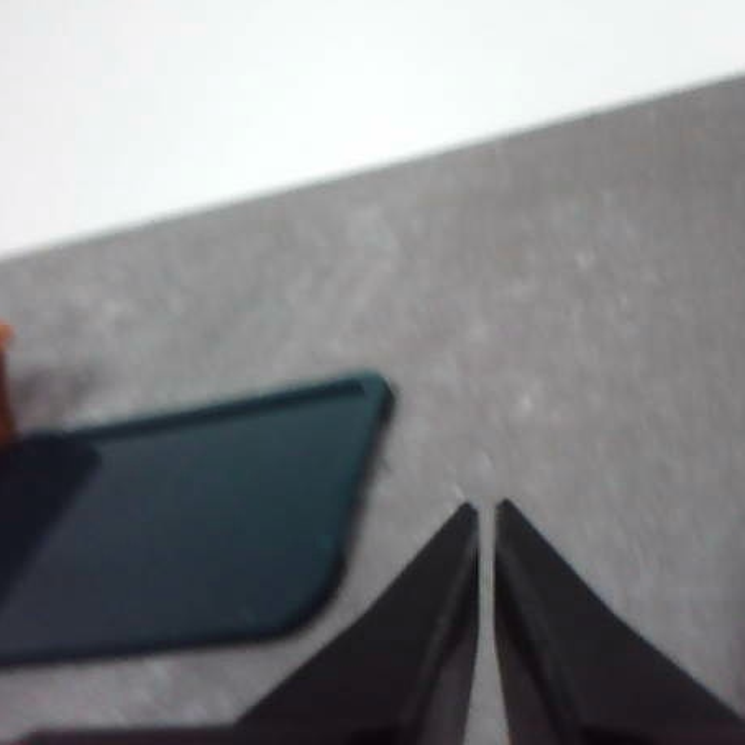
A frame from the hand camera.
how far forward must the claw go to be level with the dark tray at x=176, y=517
20.6 centimeters
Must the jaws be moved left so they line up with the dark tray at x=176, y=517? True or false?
true
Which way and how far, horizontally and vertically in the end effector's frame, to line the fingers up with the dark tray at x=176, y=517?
15.0 centimeters to the left; 13.7 centimeters down
